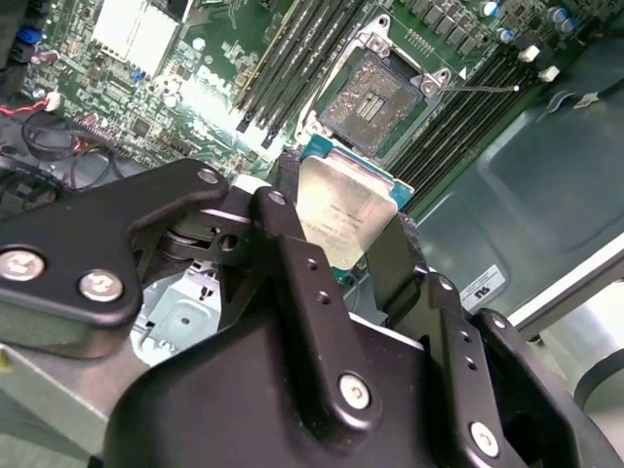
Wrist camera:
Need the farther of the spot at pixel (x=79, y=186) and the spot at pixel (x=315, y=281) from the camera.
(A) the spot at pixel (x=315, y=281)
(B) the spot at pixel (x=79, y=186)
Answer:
(B) the spot at pixel (x=79, y=186)
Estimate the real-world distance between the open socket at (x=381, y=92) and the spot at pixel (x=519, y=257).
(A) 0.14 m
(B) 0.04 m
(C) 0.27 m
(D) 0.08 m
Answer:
(A) 0.14 m
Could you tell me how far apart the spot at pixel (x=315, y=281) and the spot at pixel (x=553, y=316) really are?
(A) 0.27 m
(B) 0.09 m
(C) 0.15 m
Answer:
(C) 0.15 m
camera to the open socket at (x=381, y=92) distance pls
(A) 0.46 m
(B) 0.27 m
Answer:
(B) 0.27 m
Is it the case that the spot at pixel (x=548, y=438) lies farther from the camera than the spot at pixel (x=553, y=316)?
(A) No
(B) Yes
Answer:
(A) No
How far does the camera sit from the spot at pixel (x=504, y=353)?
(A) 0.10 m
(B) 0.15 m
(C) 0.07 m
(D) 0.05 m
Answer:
(A) 0.10 m
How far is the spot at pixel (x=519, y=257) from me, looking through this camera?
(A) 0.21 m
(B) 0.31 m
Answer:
(A) 0.21 m
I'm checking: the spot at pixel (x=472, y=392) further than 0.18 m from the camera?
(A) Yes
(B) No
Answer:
(B) No
